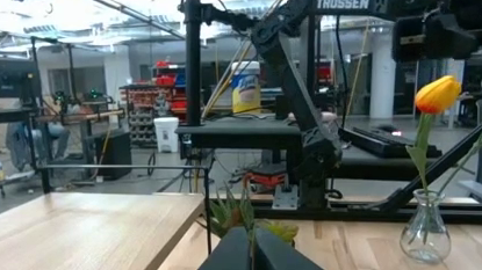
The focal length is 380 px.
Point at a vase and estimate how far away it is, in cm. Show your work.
Location: (425, 236)
Opposite edges: (426, 192), (426, 263)
Apparent size = 263 - 192 = 71 px
Physical size ≈ 10.4 cm
Depth = focal length × physical size / apparent size = 380 × 10.4 / 71 = 55.7 cm
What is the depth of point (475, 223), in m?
0.699
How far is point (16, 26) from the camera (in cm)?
437.7
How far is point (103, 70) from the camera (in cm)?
445.3
